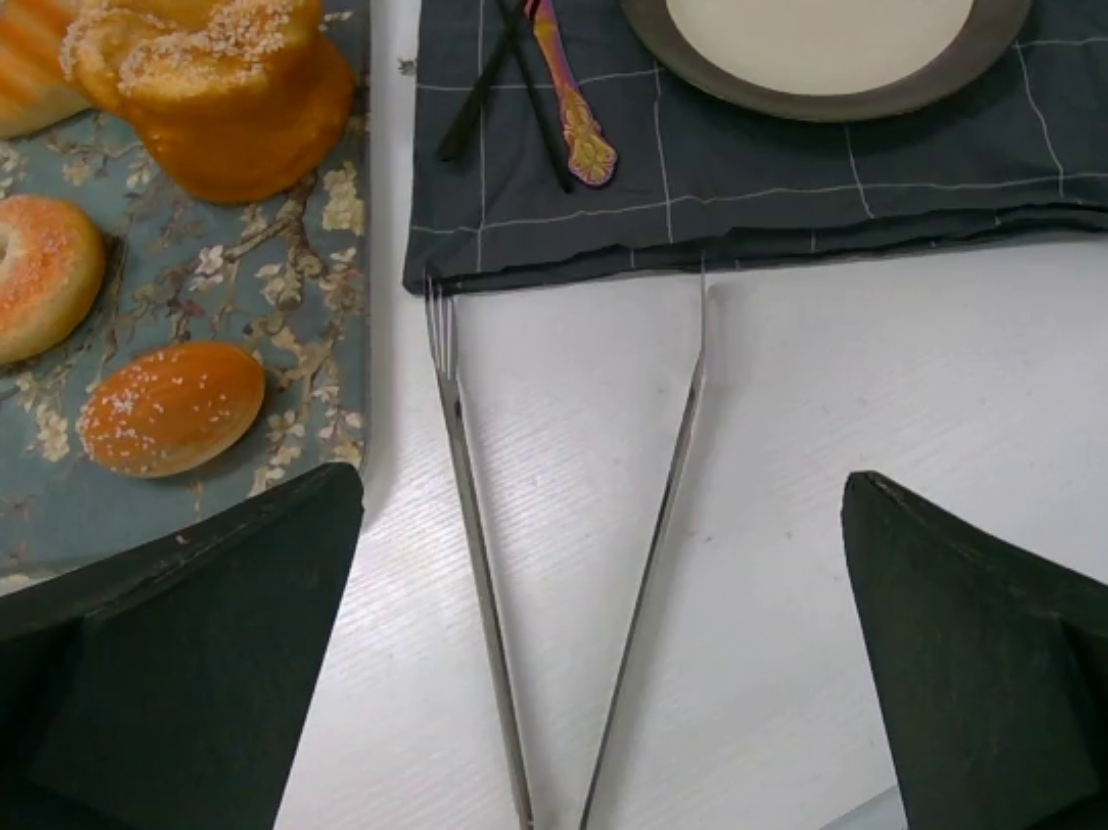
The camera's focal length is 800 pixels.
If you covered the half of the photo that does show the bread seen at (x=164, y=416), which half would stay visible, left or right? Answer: right
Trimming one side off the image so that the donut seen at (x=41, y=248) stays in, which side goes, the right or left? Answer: right
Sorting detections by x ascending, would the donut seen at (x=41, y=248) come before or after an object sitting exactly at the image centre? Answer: before
